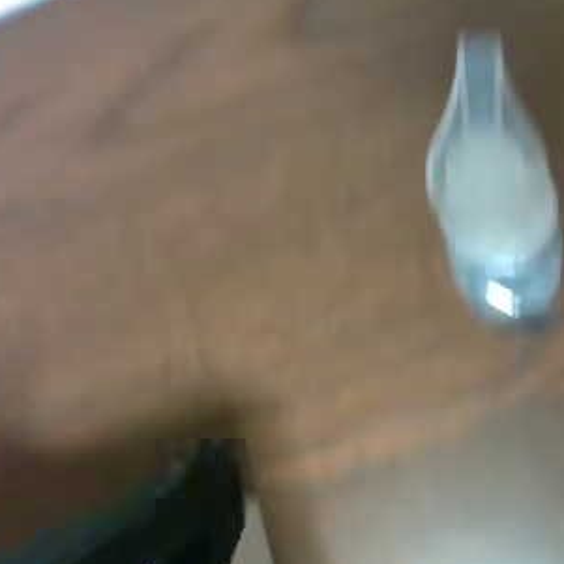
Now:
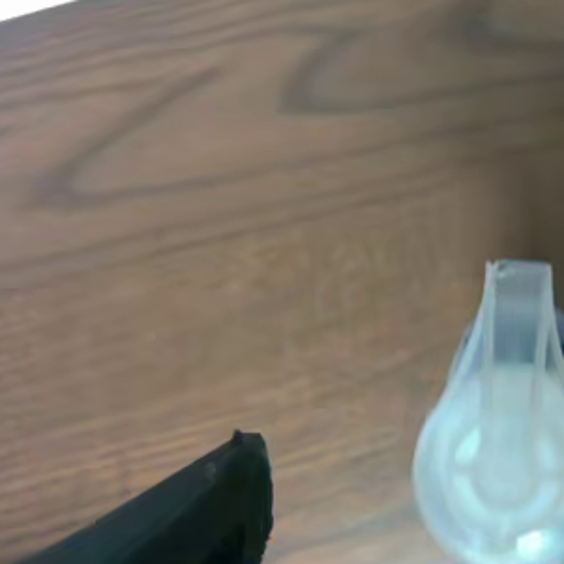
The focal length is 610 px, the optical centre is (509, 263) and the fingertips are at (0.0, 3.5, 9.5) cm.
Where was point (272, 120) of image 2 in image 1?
[274, 52]
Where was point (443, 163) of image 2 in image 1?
[423, 66]
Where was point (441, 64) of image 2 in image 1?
out of view
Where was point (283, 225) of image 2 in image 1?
[298, 134]
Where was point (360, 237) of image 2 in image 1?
[364, 134]
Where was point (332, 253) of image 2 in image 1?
[343, 151]
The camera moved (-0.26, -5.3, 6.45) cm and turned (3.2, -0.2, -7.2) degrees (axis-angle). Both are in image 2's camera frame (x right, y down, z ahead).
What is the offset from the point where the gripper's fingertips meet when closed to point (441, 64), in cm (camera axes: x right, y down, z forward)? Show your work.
In image 1: out of view, so can't triangulate
Estimated depth ≈ 30.9 cm
Right of the camera = (x - centre x) * depth / focal length = (441 - 509) * 30.9 / 610 = -3.4 cm
Down from the camera = (y - centre y) * depth / focal length = (64 - 263) * 30.9 / 610 = -10.1 cm
From the fingertips = (right, down, depth) - fingertips = (-3.4, -10.1, 30.9) - (0.0, 3.5, 9.5) = (-3.4, -13.6, 21.4) cm
Between the fingers? no
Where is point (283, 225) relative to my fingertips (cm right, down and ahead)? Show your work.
In image 1: (298, 134)
Lens distortion: small
With the camera's turn undone = (298, 134) rotated by (-3.2, 0.2, 7.2) degrees = (318, 144)
Parallax in y = 144 - 225 = -81 px
Pixels from centre = 144 - 263 = -119 px
Depth = (focal length * move down - pixels from centre * move ahead) / parallax = (610 * (-5.3) - (-119) * 6.45) / (-81) = (-3233 - (-767.55)) / (-81) = -2465.45 / (-81) = 30.4 cm
Right of the camera = (x - centre x) * depth / focal length = (283 - 509) * 30.4 / 610 = -11.3 cm
Down from the camera = (y - centre y) * depth / focal length = (225 - 263) * 30.4 / 610 = -1.9 cm
From the fingertips = (right, down, depth) - fingertips = (-11.3, -1.9, 30.4) - (0.0, 3.5, 9.5) = (-11.3, -5.4, 20.9) cm
Between the fingers? no
